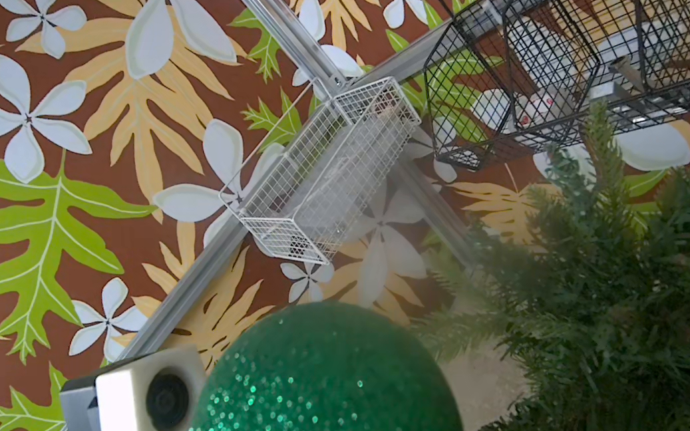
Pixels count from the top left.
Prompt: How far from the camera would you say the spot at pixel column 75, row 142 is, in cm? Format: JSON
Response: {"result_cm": 57.7}

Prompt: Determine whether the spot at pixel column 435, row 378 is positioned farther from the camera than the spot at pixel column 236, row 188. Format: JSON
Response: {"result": false}

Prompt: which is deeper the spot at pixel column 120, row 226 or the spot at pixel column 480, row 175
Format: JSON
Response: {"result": "spot at pixel column 480, row 175"}

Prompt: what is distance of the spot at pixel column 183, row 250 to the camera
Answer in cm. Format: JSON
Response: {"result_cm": 63.8}

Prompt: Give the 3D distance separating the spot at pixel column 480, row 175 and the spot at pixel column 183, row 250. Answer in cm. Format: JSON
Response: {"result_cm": 49.4}

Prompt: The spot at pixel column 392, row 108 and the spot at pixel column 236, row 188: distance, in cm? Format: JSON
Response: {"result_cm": 26.0}

